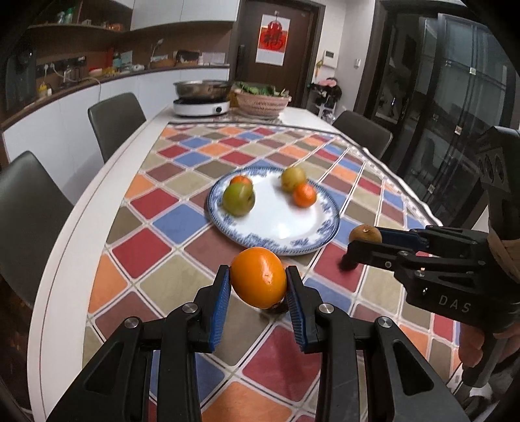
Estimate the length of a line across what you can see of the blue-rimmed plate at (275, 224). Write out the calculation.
Actual span: about 21.2 cm
Edges: (208, 195), (339, 225)
Apparent span = sqrt((339 - 208)^2 + (225 - 195)^2) = 134 px
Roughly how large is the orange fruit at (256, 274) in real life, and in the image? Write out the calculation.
Actual span: about 3.5 cm
Edges: (243, 250), (273, 304)
Apparent span = sqrt((273 - 243)^2 + (304 - 250)^2) = 62 px
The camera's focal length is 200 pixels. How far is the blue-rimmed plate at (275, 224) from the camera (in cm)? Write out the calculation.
Distance = focal length * actual span / apparent span = 200 * 21.2 / 134 = 31.6 cm
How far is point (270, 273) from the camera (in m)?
0.103
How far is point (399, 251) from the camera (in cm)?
10.8
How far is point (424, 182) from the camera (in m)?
1.075
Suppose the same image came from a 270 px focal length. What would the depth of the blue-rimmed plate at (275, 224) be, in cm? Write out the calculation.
Distance = focal length * actual span / apparent span = 270 * 21.2 / 134 = 42.7 cm
